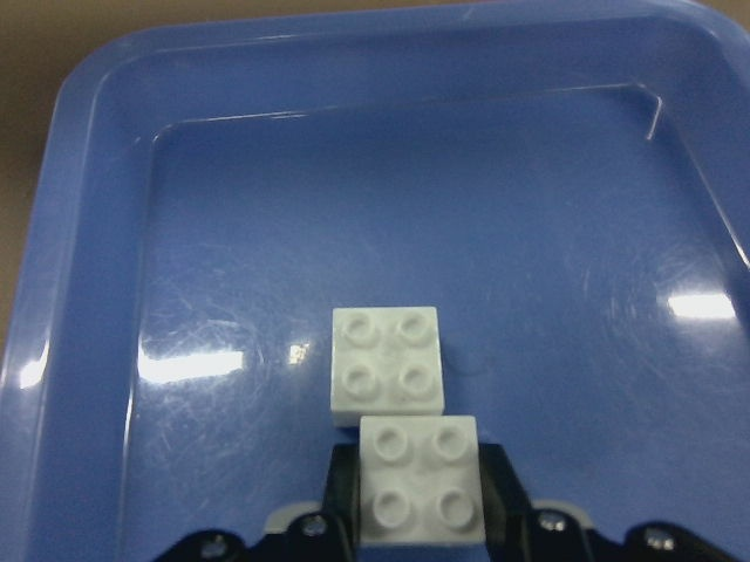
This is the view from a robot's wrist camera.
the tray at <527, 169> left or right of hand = right
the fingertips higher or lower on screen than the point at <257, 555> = higher
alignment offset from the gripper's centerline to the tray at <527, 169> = 5 centimetres right / 10 centimetres up
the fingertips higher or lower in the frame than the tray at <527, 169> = lower
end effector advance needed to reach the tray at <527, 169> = 7 centimetres
